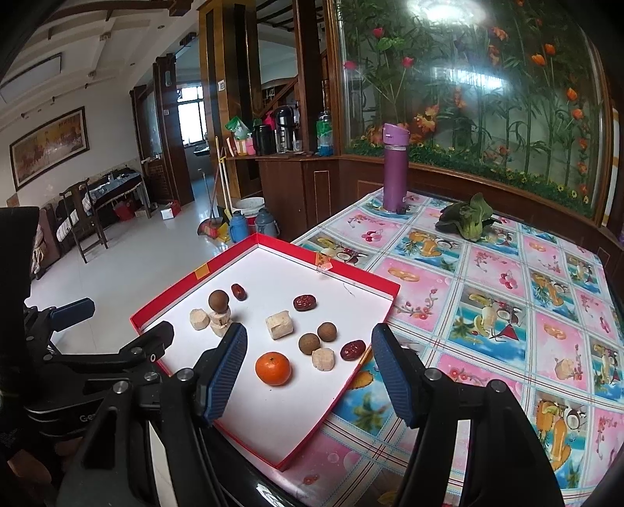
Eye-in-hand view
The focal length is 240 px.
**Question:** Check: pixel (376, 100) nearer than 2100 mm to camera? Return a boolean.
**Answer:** True

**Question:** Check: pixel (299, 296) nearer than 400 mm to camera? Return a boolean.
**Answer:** True

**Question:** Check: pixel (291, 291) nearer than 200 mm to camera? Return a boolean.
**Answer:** False

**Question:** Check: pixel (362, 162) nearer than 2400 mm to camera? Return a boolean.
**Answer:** True

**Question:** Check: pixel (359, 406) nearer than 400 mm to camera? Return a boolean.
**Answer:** True

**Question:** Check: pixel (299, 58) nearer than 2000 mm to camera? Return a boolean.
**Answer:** True

